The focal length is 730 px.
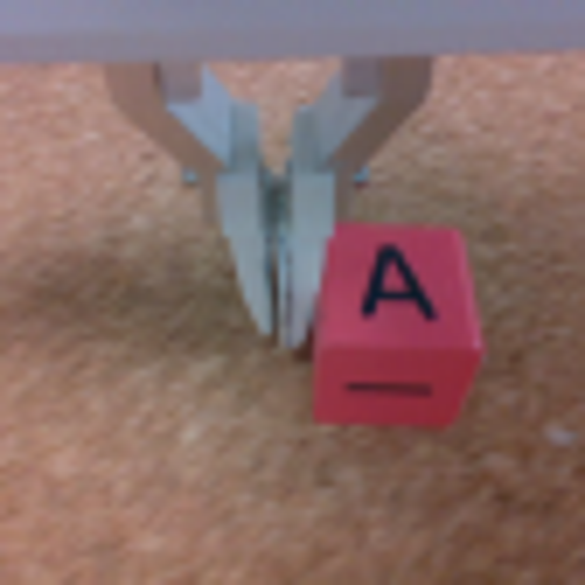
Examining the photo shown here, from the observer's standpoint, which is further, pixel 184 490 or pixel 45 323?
pixel 45 323

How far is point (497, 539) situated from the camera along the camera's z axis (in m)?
0.164

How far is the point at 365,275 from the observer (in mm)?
156

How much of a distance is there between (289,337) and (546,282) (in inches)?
3.07

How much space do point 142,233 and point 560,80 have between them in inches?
6.48

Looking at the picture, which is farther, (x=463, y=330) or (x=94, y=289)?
(x=94, y=289)

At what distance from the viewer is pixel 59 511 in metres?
0.164

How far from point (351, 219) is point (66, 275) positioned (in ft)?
0.278

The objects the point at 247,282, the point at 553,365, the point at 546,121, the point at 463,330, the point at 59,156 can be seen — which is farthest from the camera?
the point at 546,121

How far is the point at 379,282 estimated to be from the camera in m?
0.156

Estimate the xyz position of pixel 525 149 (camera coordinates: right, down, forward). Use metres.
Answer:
(0.076, -0.048, 0.247)

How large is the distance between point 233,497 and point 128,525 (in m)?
0.023

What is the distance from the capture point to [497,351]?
7.69 inches

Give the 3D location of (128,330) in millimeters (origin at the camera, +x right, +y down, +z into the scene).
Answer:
(-45, 10, 195)

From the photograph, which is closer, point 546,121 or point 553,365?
point 553,365

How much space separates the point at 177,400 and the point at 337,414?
0.136 feet

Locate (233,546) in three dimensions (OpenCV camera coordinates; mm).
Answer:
(-14, 55, 160)

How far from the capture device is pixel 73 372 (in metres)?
0.186

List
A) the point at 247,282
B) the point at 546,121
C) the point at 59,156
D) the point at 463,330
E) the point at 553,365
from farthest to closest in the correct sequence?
1. the point at 546,121
2. the point at 59,156
3. the point at 553,365
4. the point at 247,282
5. the point at 463,330

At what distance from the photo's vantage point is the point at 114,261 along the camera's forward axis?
21.0 centimetres

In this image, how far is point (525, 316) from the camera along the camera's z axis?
0.666 feet

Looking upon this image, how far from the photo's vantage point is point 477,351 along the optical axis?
0.147 metres

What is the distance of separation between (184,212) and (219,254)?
0.067 ft
